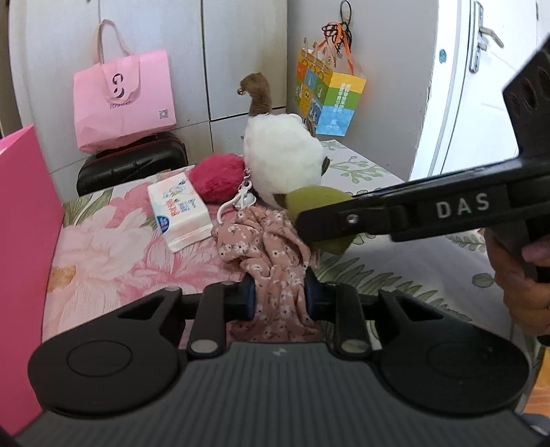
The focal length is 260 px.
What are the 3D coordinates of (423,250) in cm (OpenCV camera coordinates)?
(12.4, 3.3, 19.3)

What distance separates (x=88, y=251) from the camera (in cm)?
18.0

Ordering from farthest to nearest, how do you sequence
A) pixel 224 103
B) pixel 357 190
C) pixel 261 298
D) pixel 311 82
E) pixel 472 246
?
pixel 224 103 > pixel 311 82 > pixel 357 190 > pixel 472 246 > pixel 261 298

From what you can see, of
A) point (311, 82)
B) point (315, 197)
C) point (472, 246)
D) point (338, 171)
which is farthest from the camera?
point (311, 82)

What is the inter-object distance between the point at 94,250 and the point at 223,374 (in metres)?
0.20

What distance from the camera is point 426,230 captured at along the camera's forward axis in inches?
3.20

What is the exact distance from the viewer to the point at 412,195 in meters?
0.08

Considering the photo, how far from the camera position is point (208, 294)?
95 millimetres

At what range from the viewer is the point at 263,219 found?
15.6cm

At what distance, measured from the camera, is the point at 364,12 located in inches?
20.69

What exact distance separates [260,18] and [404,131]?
0.68 metres

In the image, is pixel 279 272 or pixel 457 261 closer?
pixel 279 272

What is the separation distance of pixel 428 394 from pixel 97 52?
95.2 cm

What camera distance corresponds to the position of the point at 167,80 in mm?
634

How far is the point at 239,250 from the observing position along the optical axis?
0.454ft

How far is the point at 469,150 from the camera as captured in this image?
64.8 cm

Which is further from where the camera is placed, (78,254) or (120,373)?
(78,254)

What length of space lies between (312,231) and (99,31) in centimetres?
89.4

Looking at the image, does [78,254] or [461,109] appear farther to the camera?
[461,109]

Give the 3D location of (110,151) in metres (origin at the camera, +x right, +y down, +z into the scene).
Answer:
(-0.514, -0.185, 0.655)

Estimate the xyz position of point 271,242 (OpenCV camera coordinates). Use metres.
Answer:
(-0.004, 0.017, 0.139)

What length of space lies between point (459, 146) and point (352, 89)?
1.202 ft

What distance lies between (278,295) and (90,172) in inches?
28.46
